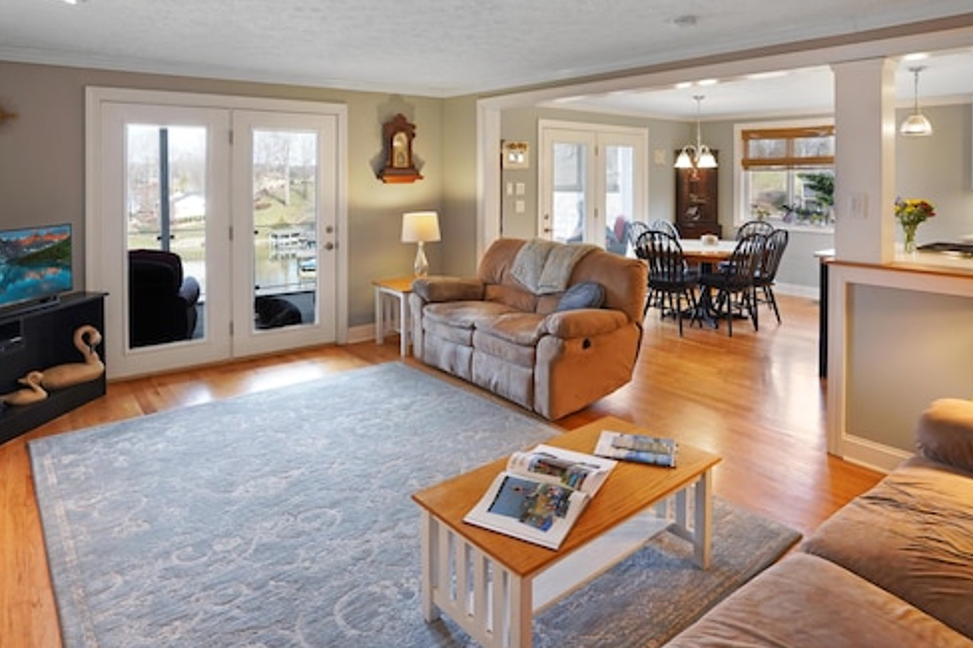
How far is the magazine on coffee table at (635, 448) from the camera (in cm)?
237.5
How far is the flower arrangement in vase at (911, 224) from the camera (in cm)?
401.6
